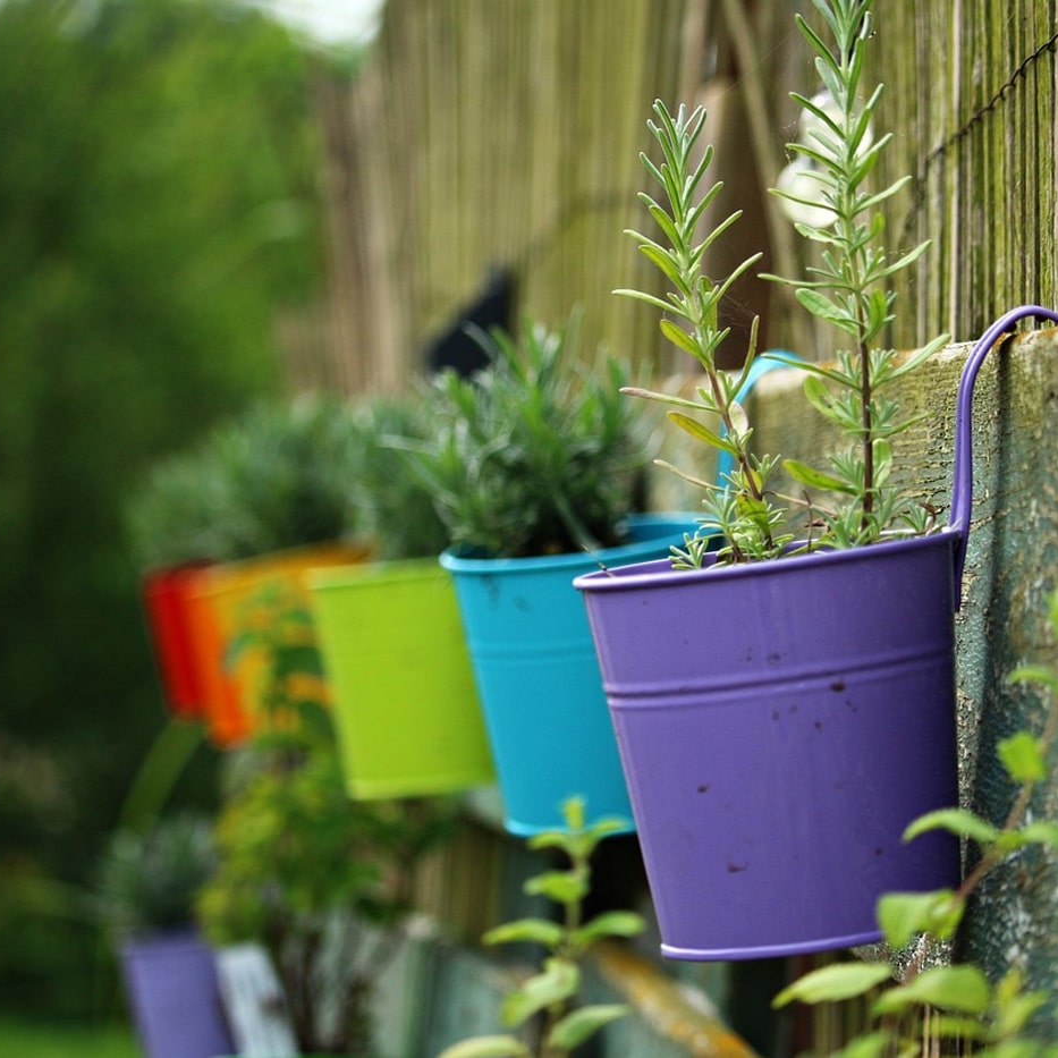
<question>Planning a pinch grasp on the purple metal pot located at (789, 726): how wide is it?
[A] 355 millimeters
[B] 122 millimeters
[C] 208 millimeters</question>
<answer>[B] 122 millimeters</answer>
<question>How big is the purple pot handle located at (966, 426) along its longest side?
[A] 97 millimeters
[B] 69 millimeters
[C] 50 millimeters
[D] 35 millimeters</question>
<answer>[A] 97 millimeters</answer>
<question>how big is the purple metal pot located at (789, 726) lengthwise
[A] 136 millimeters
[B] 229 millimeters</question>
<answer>[B] 229 millimeters</answer>
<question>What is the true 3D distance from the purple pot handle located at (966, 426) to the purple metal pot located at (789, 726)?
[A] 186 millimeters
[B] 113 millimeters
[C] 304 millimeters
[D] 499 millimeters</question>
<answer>[B] 113 millimeters</answer>
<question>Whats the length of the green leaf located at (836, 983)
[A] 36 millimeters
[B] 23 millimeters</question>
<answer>[A] 36 millimeters</answer>
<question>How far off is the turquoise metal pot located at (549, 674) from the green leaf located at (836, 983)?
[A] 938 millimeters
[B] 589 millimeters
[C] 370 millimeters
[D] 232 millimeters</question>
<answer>[C] 370 millimeters</answer>
